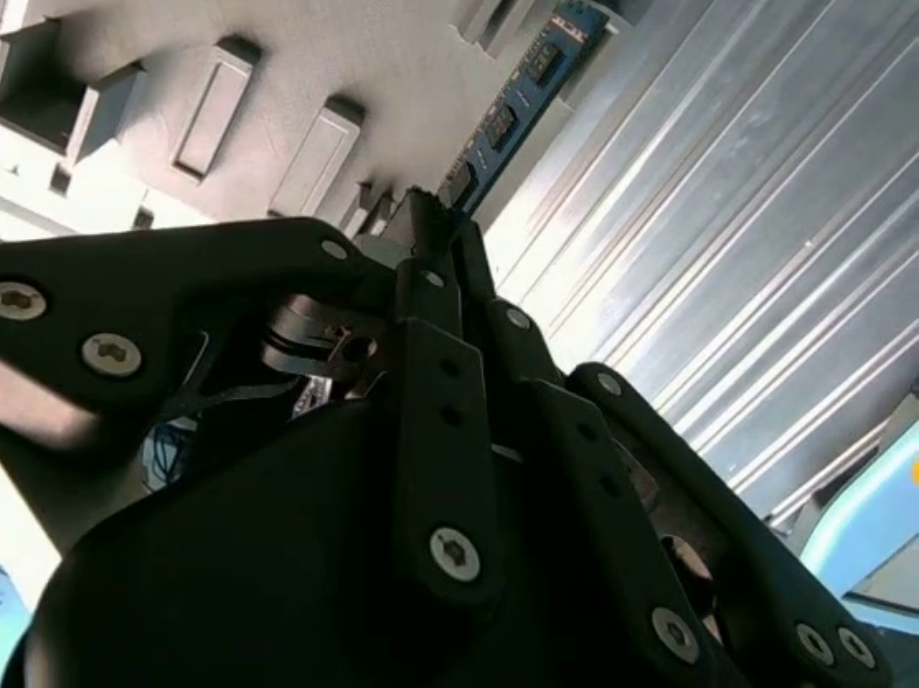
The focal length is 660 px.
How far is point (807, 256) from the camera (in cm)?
30.5
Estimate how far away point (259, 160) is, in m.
0.28
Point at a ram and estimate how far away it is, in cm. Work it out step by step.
Position in the image: (513, 101)
Opposite edges: (457, 205), (592, 3)
Size in pixels = sqrt((592 - 457)**2 + (205 - 3)**2) = 243 px
Physical size ~ 5.4 cm
Depth = focal length * physical size / size in pixels = 660 * 5.4 / 243 = 14.7 cm
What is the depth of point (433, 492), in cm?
7.3
